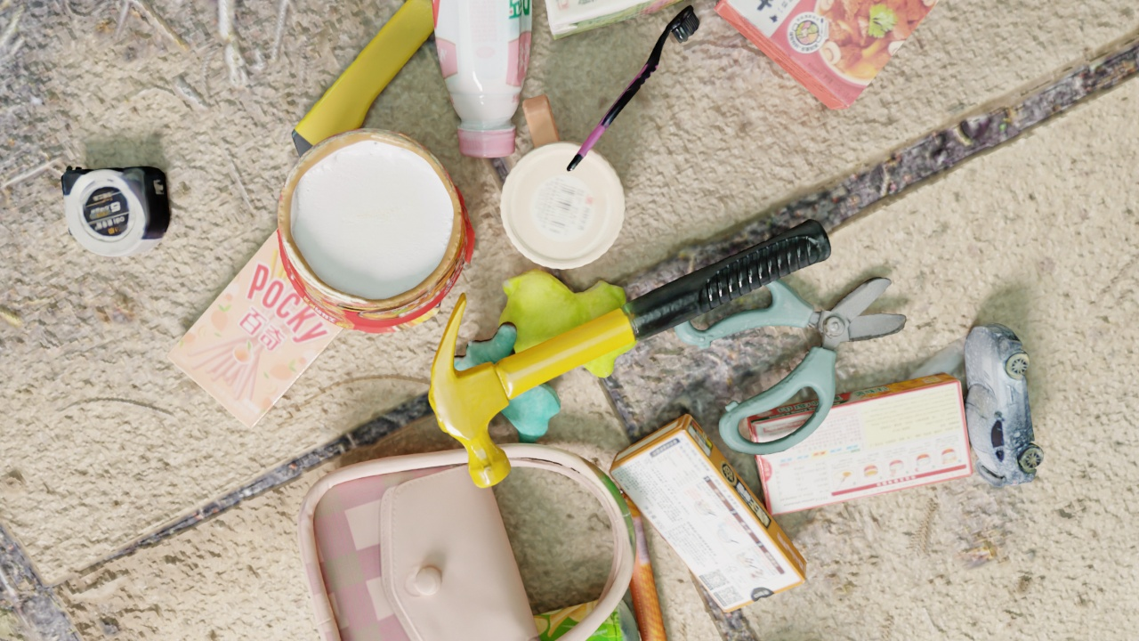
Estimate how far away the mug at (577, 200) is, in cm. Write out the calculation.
Endpoints: (545, 95), (545, 267)
True size ≈ 11.6 cm
Size in the image = 267 - 95 = 172 px
Focal length ≈ 820 px
Depth = focal length * true size / size in the image = 820 * 11.6 / 172 = 55.3 cm
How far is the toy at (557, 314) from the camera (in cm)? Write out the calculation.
Endpoints: (505, 302), (625, 302)
True size ≈ 8.9 cm
Size in the image = 625 - 505 = 120 px
Depth = focal length * true size / size in the image = 820 * 8.9 / 120 = 60.8 cm
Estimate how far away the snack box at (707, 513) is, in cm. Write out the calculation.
Endpoints: (644, 438), (772, 595)
True size ≈ 15.4 cm
Size in the image = sqrt((772 - 644)^2 + (595 - 438)^2) = 203 px
Depth = focal length * true size / size in the image = 820 * 15.4 / 203 = 62.2 cm
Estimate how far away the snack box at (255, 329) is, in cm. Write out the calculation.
Endpoints: (277, 234), (168, 357)
True size ≈ 12.3 cm
Size in the image = sqrt((277 - 168)^2 + (357 - 234)^2) = 164 px
Depth = focal length * true size / size in the image = 820 * 12.3 / 164 = 61.5 cm
